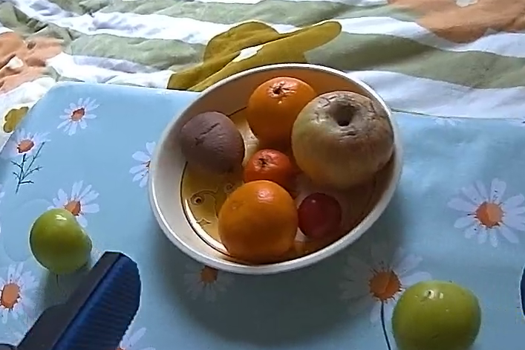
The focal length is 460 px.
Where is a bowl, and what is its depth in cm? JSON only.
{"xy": [174, 184], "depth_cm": 35.8}
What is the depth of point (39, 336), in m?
0.070
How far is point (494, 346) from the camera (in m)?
0.259
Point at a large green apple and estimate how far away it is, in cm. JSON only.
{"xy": [438, 315], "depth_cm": 23.4}
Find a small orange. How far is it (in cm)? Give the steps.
Pixel: (273, 107)
Endpoints: (258, 138), (293, 78)
Size in pixels = √((293 - 258)² + (138 - 78)²) = 69 px
Actual size ≈ 5.5 cm
Distance = focal length × actual size / size in pixels = 460 × 5.5 / 69 = 36.7 cm
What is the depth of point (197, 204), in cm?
35.2
